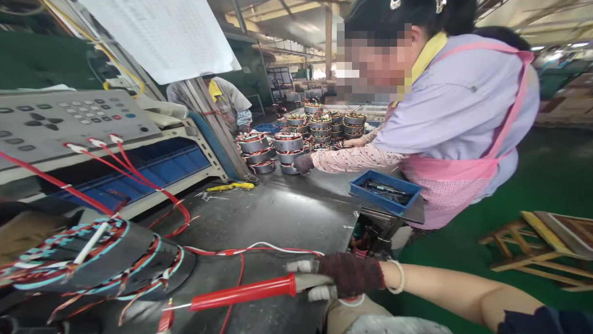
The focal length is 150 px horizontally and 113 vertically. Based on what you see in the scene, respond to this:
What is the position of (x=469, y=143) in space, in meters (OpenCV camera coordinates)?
(0.440, -0.078, 0.345)

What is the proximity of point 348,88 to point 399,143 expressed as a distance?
1.411 feet

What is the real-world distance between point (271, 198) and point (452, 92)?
0.608m

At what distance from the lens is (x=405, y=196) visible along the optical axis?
1.584 ft

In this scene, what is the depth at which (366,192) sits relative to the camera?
0.488m

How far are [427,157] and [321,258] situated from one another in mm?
470

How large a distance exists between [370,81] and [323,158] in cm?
30.6

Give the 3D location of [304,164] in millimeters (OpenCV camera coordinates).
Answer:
(34, -12, 556)

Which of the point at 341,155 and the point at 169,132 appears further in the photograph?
the point at 169,132

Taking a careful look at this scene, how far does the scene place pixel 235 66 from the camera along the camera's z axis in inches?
16.56

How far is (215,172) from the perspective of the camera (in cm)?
68.8

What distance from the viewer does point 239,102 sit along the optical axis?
1.146 meters

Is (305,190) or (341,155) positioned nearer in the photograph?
(341,155)

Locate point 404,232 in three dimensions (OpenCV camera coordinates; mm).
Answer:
(461, 371, 595)

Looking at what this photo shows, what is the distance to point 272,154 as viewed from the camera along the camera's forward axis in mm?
733

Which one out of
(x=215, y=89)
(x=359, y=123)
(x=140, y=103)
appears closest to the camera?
(x=140, y=103)

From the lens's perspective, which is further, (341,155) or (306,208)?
(306,208)

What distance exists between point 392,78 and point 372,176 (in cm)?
41.4

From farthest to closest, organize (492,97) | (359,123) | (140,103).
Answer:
(359,123) → (140,103) → (492,97)

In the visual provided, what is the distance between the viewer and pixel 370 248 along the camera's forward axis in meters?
0.724

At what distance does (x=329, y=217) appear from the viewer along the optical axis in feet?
1.532

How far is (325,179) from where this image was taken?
0.651m

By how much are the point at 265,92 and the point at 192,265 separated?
190.02 inches
